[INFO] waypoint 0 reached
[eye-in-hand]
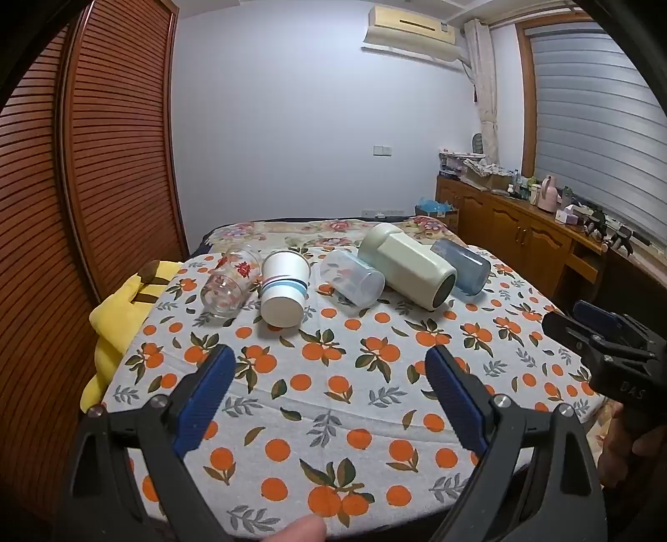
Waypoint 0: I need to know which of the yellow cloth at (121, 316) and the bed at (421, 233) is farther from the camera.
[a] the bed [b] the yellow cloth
[a] the bed

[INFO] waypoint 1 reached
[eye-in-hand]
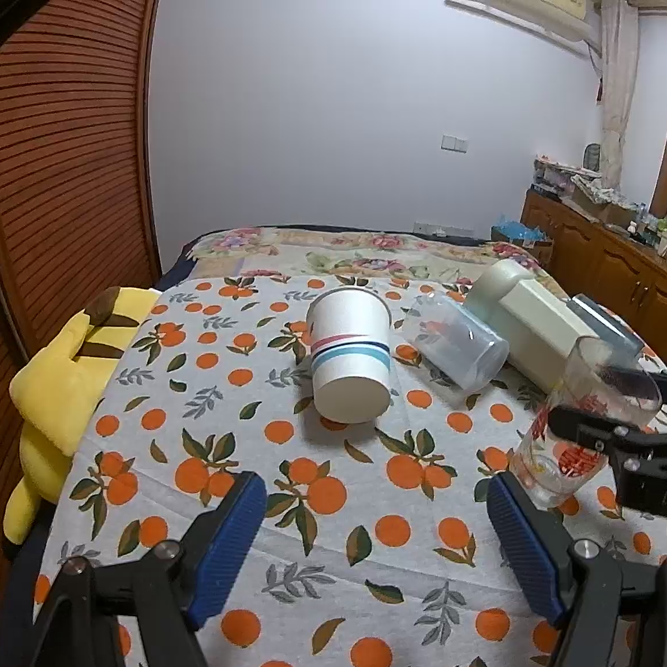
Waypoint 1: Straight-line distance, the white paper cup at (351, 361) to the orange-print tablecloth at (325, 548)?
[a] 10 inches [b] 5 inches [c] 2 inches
[b] 5 inches

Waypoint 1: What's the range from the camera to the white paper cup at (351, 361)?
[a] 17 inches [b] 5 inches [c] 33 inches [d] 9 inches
[d] 9 inches

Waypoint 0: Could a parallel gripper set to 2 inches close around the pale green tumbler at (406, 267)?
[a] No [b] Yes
[a] No

